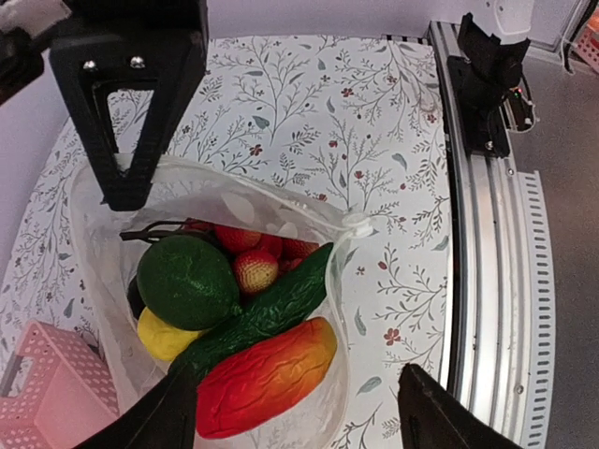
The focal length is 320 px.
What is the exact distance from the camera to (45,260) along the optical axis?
1.337 ft

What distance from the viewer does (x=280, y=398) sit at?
6.37 inches

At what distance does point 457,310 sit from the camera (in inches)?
12.56

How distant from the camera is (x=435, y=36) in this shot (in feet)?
1.58

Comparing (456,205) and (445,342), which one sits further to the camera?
(456,205)

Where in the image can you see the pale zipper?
(357,224)

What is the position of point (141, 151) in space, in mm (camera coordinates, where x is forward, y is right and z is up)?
(120, -64, 29)

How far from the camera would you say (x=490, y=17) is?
0.26 metres

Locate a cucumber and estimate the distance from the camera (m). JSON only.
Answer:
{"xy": [271, 313], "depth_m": 0.199}

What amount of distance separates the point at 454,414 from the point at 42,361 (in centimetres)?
47.5

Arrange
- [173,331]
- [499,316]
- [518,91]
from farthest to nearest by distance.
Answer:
[518,91] → [499,316] → [173,331]

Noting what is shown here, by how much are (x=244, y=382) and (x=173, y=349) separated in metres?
0.07

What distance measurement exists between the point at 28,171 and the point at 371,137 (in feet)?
2.08

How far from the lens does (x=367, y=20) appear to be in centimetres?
51.6

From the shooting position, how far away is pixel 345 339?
31.7cm

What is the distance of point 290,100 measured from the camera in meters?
0.45

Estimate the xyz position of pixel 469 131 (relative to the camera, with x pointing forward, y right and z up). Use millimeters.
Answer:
(382, 237, 122)

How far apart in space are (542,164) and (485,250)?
177mm
